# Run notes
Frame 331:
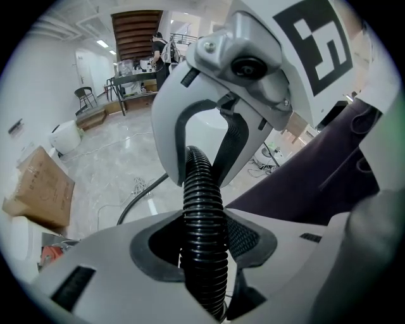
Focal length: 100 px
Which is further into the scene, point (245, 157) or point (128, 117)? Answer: Point (128, 117)
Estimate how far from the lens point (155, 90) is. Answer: 2077 millimetres
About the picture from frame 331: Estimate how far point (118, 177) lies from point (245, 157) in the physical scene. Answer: 1227 millimetres
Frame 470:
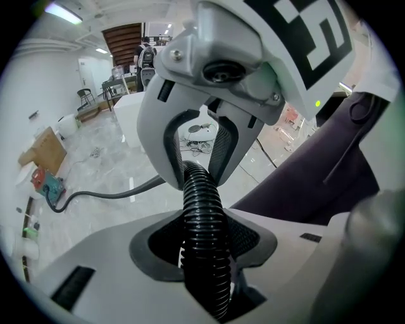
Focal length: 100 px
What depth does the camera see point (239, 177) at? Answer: 1126 millimetres
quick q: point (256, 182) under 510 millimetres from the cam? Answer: No
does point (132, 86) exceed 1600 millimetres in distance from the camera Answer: Yes
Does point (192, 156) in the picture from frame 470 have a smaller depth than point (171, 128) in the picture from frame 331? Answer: No
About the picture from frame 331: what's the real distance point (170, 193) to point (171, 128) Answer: 862 millimetres
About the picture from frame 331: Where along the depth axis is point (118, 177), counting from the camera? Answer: 851 millimetres
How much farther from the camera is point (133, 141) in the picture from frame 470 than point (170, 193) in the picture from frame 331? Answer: 288 millimetres
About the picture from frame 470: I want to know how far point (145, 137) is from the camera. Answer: 94 millimetres
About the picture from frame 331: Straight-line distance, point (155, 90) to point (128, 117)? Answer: 1079 millimetres
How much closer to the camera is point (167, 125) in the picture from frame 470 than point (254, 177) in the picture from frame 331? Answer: 1008 millimetres
